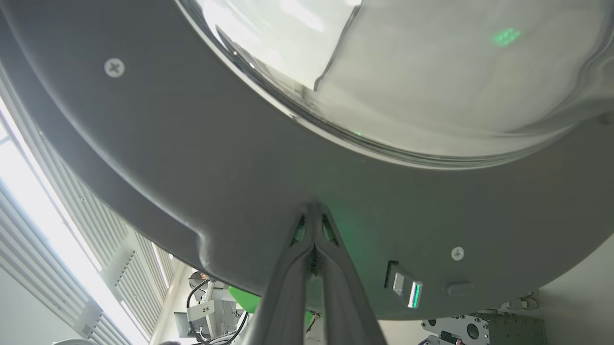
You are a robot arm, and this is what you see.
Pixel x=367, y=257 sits 12.4 centimetres from the camera.
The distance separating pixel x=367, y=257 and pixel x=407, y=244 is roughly 2.3 centimetres.
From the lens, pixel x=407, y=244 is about 12.6 centimetres away.
